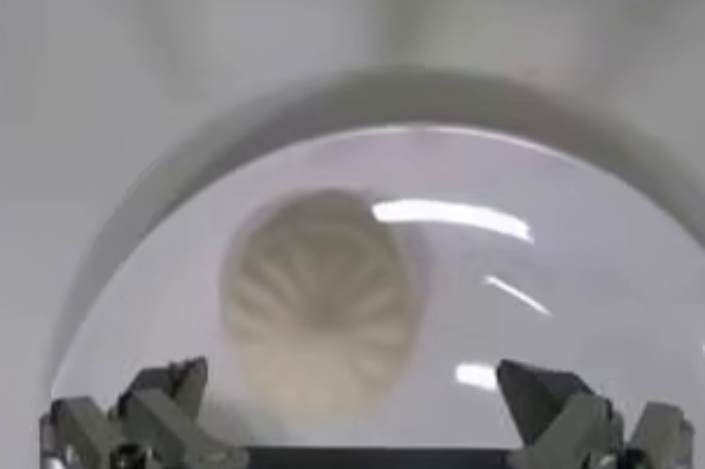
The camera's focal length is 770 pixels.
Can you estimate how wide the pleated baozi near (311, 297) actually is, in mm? Best guess: 76 millimeters.
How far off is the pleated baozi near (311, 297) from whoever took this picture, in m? Looks like 0.285 meters.
